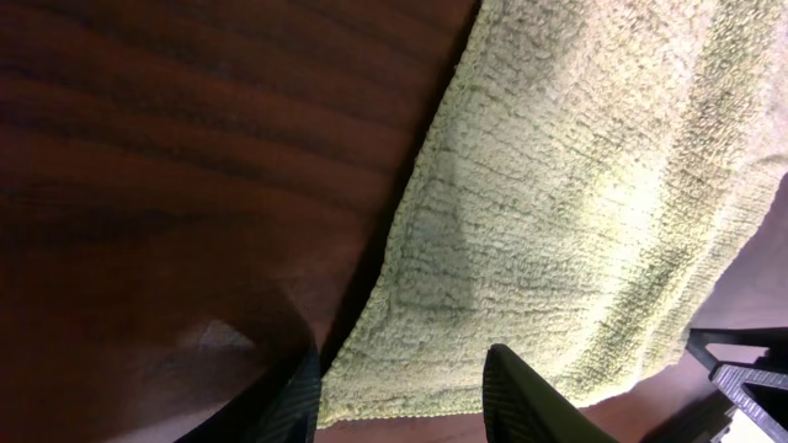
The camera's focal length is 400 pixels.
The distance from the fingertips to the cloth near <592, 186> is 9.0 cm.
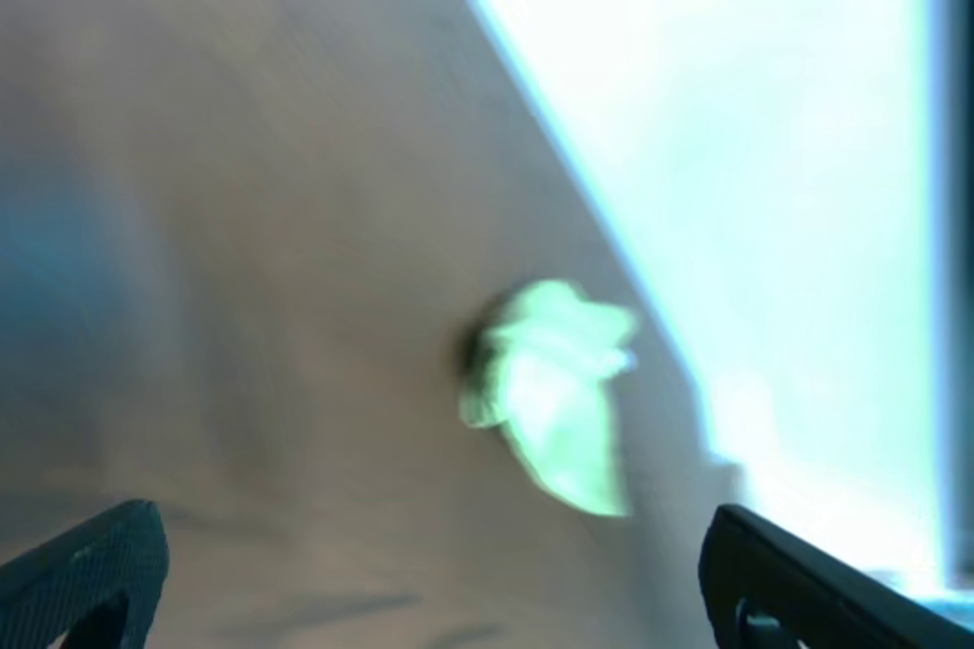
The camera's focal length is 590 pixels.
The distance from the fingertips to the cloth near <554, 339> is 34.9 cm.
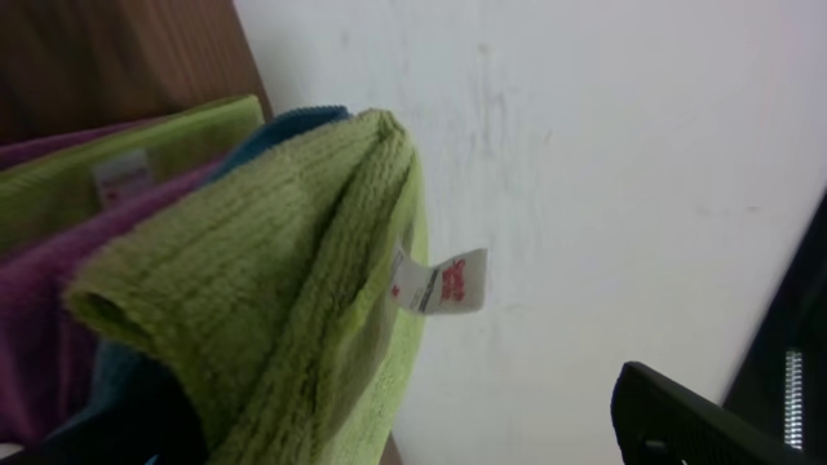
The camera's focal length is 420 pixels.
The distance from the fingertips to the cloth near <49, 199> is 11.5 cm.
